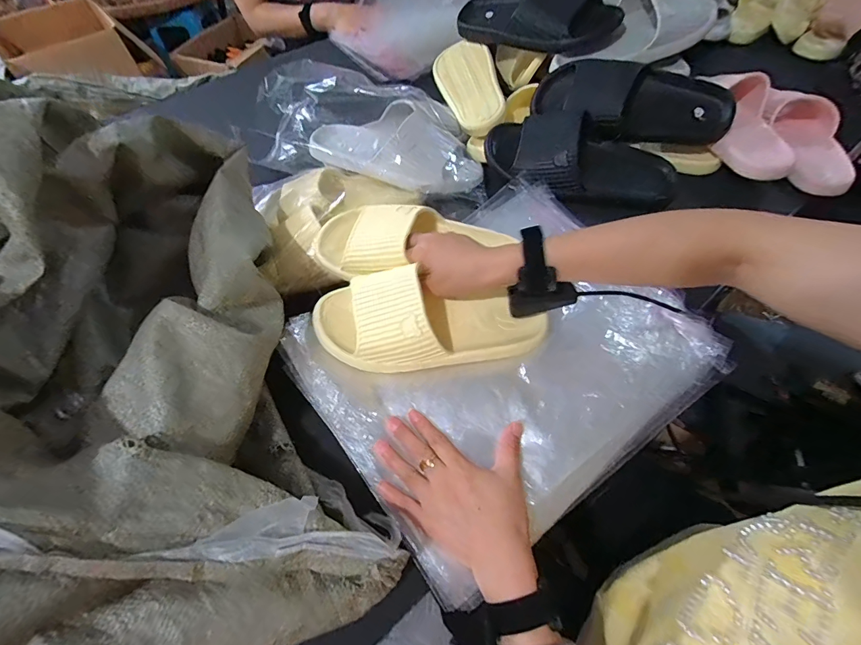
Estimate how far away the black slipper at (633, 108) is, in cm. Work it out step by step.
Opposite edges: (536, 91), (734, 117)
Actual span parallel to the image plane: about 29.8 cm
Apparent span = sqrt((734 - 536)^2 + (117 - 91)^2) = 200 px
Focal length: about 400 px
Depth = focal length * actual span / apparent span = 400 * 29.8 / 200 = 59.6 cm
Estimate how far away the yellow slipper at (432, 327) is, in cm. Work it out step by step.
Opposite edges: (322, 347), (547, 315)
Actual span parallel to the image plane: about 23.9 cm
Apparent span = sqrt((547 - 322)^2 + (347 - 315)^2) = 227 px
Depth = focal length * actual span / apparent span = 400 * 23.9 / 227 = 42.1 cm
